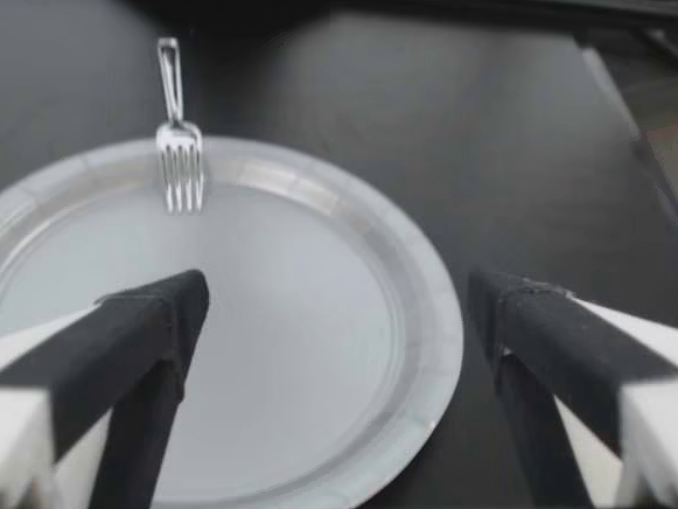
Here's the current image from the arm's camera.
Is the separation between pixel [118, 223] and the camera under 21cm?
nope
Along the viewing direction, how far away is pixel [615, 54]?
roughly 64cm
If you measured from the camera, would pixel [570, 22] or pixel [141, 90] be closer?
pixel [141, 90]
